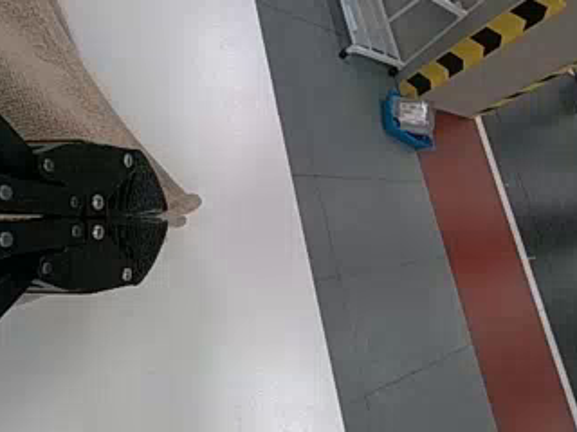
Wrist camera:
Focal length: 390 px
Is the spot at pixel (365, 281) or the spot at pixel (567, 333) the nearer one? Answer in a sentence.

The spot at pixel (365, 281) is closer to the camera.

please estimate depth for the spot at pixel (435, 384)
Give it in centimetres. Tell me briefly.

Roughly 162 cm.

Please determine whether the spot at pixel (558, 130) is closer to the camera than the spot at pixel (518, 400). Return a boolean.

False

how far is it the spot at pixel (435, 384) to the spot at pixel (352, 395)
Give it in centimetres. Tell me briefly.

Estimated: 48 cm.

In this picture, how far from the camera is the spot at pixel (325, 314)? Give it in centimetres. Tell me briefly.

139 cm from the camera.

